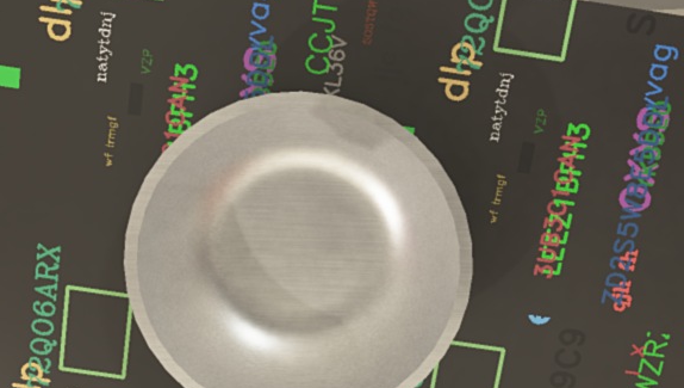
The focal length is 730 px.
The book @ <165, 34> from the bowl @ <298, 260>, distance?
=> 6.7 centimeters
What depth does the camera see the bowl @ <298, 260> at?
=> 19.1 centimeters
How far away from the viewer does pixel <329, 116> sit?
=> 17.1 centimeters
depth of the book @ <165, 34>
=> 18.4 centimeters
